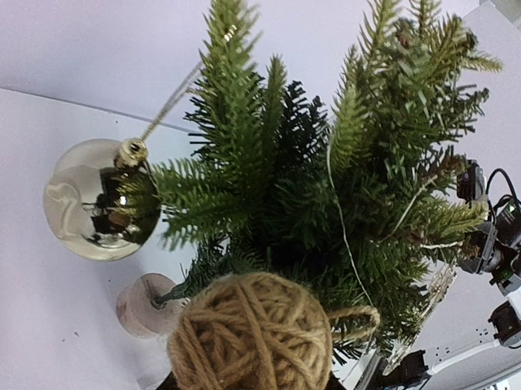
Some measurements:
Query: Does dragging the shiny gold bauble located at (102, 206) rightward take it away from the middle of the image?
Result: no
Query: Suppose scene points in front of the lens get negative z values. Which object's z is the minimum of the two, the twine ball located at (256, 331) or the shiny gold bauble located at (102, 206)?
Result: the shiny gold bauble
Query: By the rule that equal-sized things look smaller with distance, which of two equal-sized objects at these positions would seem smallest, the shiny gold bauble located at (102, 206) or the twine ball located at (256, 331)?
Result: the shiny gold bauble
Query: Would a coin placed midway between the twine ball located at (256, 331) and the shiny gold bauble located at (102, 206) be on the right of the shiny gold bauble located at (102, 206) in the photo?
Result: yes
